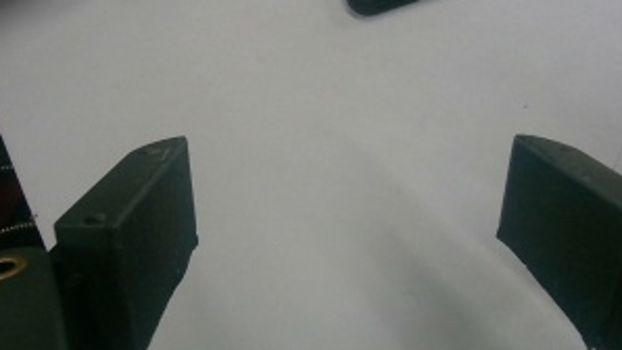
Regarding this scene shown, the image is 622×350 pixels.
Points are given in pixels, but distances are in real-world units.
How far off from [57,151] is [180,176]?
0.178 metres

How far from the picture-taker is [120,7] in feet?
0.980

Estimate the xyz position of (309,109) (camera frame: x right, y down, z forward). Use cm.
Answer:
(0.0, -3.0, 20.6)

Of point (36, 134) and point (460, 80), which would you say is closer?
point (460, 80)

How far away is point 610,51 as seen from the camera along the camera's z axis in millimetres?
178

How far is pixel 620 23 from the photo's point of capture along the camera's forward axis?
183mm

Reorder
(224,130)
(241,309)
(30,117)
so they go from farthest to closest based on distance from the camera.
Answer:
1. (30,117)
2. (224,130)
3. (241,309)

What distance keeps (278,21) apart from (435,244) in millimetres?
152

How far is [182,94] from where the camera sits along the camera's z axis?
23.5 centimetres

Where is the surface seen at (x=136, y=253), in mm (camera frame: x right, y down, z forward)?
(-29, 13, 75)

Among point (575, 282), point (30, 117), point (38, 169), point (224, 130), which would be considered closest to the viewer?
point (575, 282)

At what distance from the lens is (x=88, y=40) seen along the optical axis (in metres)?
0.287

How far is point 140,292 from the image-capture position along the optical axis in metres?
0.077

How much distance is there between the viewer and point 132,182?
0.083 m

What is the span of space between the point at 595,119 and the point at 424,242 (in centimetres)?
7.8

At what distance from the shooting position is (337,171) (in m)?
0.184

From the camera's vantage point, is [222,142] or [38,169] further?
[38,169]

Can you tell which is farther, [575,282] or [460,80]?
[460,80]

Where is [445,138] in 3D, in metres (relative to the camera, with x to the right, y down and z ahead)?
(0.053, -0.014, 0.178)

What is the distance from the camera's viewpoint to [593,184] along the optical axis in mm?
78

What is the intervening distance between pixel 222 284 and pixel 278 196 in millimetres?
41

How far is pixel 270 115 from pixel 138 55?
0.348ft

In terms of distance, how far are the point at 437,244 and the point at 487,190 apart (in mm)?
27
